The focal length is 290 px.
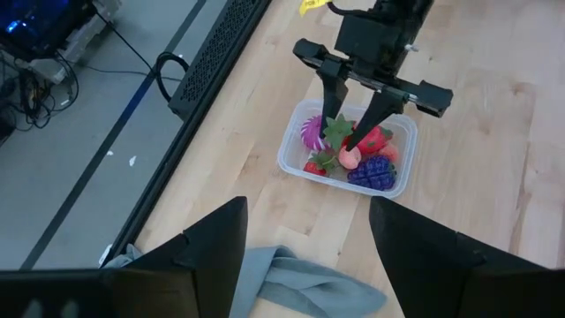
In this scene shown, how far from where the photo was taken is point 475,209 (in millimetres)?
372

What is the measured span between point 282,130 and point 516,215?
0.34m

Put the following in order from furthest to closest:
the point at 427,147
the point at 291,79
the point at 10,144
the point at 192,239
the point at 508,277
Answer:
the point at 10,144 → the point at 291,79 → the point at 427,147 → the point at 192,239 → the point at 508,277

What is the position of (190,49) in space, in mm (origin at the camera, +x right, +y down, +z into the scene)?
(-597, -704, 1795)

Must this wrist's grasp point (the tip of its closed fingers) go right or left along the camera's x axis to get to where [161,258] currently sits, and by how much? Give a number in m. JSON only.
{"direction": "left", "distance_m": 0.037}

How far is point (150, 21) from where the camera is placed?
1990 millimetres

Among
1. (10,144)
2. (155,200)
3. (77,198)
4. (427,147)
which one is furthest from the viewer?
(10,144)

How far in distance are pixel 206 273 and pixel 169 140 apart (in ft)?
5.33

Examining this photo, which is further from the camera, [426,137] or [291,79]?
[291,79]

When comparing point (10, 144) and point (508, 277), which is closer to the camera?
point (508, 277)

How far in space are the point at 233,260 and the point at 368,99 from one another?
0.43 meters

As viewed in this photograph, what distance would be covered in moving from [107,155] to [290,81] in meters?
1.51

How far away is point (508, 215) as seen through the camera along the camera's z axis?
36.2 centimetres

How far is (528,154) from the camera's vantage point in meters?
0.39

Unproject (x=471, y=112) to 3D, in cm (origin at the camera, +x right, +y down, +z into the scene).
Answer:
(28.0, -7.3, 42.4)

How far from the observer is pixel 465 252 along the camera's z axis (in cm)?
6.3

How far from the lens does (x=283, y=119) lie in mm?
481

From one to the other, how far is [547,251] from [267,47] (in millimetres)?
522

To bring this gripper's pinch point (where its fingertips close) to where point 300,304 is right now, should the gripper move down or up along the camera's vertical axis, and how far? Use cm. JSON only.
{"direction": "down", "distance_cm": 16.2}

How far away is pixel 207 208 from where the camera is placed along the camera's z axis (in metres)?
0.45

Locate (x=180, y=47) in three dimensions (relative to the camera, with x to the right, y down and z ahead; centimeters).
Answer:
(-66.8, -73.2, 182.1)

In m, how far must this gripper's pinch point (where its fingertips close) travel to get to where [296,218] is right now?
0.31

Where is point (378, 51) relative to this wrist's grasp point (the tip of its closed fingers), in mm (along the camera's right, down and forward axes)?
(74, -118, 146)

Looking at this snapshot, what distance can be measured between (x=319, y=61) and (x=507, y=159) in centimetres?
29.4

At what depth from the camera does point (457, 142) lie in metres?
0.41

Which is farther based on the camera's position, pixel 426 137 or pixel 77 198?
pixel 77 198

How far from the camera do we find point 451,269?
0.204 feet
